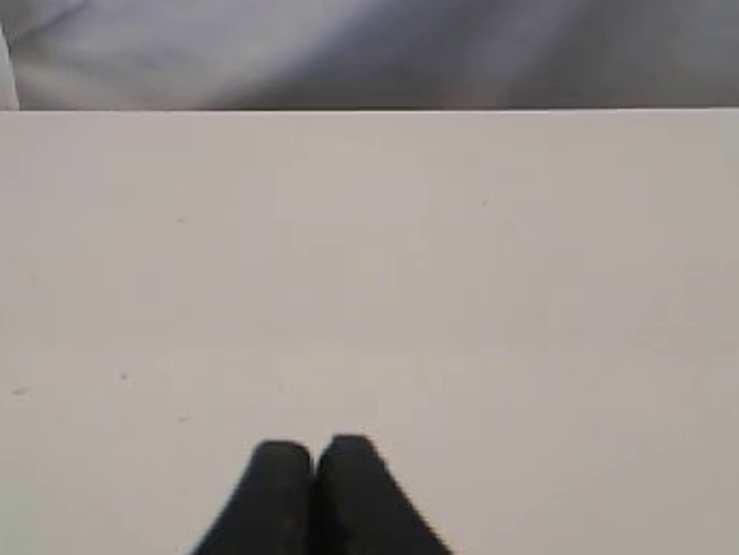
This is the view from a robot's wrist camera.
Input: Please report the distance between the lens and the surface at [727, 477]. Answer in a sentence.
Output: From the viewpoint of this photo, the surface at [727, 477] is 40.2 centimeters away.
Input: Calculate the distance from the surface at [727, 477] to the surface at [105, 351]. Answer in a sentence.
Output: The distance from the surface at [727, 477] to the surface at [105, 351] is 26.0 centimeters.
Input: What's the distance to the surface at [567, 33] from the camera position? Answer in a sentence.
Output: The distance from the camera to the surface at [567, 33] is 88.2 centimeters.
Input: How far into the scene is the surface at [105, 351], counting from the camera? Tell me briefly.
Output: The camera depth at the surface at [105, 351] is 46.2 centimeters.
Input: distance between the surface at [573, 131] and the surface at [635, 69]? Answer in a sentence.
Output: The Euclidean distance from the surface at [573, 131] to the surface at [635, 69] measures 26.1 centimeters.
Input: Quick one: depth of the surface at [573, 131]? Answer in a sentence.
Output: The camera sees the surface at [573, 131] at a depth of 67.1 centimeters.
